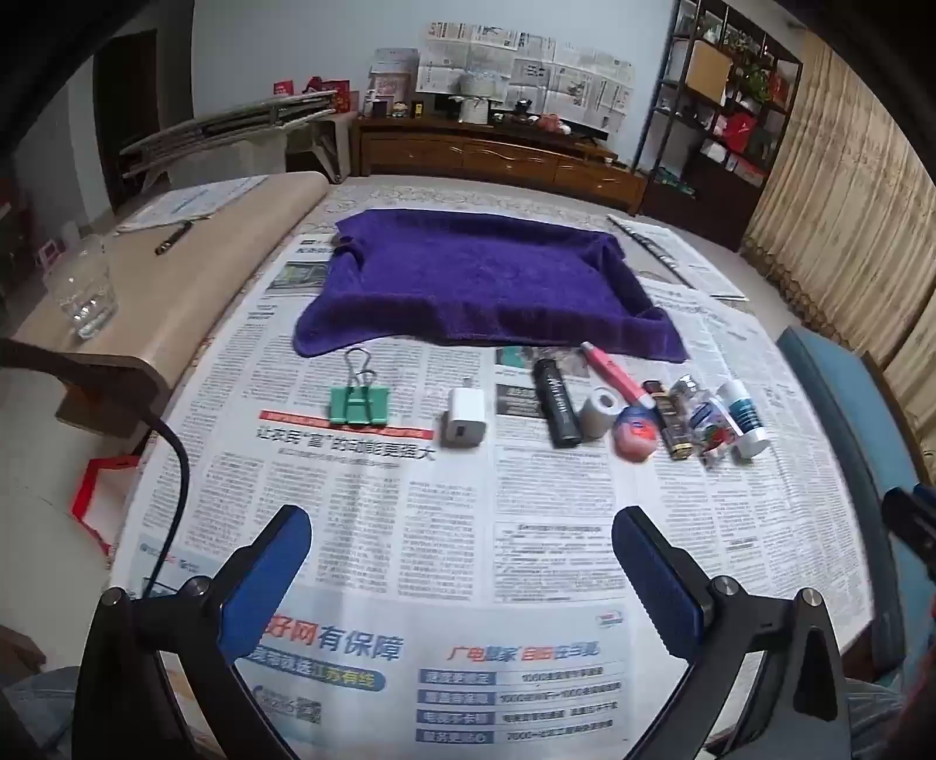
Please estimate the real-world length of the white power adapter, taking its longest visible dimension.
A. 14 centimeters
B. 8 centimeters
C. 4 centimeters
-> C. 4 centimeters
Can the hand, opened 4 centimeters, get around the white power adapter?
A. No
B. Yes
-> B. Yes
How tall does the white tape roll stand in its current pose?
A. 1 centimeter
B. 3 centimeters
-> B. 3 centimeters
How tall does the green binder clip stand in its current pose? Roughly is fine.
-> 2 centimeters
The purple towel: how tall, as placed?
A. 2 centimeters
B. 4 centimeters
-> B. 4 centimeters
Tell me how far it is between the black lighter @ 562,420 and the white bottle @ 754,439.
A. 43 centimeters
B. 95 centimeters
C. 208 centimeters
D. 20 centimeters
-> D. 20 centimeters
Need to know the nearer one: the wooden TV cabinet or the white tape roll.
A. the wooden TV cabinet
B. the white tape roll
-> B. the white tape roll
